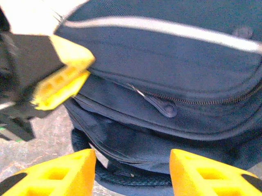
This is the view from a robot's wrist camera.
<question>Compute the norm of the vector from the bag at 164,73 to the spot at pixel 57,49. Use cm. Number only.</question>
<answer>9.2</answer>
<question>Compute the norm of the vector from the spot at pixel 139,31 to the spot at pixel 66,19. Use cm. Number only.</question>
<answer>11.9</answer>
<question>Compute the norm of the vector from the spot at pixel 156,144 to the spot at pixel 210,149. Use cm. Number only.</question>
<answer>5.1</answer>
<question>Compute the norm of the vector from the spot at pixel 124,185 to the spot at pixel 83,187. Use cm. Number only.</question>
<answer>11.2</answer>
